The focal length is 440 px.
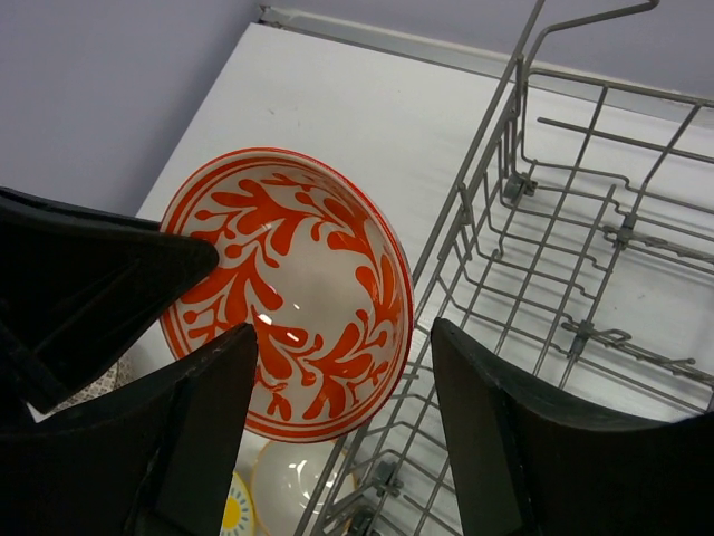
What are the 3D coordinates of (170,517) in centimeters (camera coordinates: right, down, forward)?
(-3.5, 4.5, 8.0)

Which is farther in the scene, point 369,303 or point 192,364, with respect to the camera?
point 369,303

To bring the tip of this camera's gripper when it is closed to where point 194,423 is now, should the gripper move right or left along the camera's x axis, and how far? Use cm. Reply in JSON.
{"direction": "left", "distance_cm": 2.9}

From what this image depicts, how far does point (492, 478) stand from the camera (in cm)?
8.1

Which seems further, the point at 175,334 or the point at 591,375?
the point at 591,375

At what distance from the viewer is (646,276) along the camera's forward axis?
42.1 cm

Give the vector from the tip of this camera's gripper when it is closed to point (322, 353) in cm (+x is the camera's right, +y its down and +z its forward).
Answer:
(-1.1, 1.8, 4.9)

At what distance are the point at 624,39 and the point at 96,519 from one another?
21.64 inches

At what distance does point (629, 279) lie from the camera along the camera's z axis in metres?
0.425

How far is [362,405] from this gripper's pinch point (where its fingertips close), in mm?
38

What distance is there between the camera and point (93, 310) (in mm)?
157

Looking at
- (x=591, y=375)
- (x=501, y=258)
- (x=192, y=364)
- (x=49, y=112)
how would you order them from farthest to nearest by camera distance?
(x=49, y=112) > (x=501, y=258) > (x=591, y=375) > (x=192, y=364)

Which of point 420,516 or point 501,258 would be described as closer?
point 420,516

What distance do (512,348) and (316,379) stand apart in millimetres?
301

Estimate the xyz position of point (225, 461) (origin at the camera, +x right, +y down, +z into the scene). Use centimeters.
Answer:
(-3.4, 4.9, 11.2)

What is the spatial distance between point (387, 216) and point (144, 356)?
0.364 m

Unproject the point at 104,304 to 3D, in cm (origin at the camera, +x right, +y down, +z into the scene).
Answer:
(-9.3, 1.2, 16.0)

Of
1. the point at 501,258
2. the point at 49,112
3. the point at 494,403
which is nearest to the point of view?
the point at 494,403

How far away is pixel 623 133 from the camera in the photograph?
1.526ft

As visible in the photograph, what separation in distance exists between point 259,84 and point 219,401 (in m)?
0.638

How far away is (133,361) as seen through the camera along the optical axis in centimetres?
57.6

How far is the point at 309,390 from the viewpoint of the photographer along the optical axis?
188mm

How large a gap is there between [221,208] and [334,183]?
0.053 metres

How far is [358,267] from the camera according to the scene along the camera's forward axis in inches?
7.51

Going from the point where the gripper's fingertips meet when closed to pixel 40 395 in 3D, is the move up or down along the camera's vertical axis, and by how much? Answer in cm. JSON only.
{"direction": "down", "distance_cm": 2.1}

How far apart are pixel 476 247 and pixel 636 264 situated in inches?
6.02

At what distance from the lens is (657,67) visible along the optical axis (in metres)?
0.447
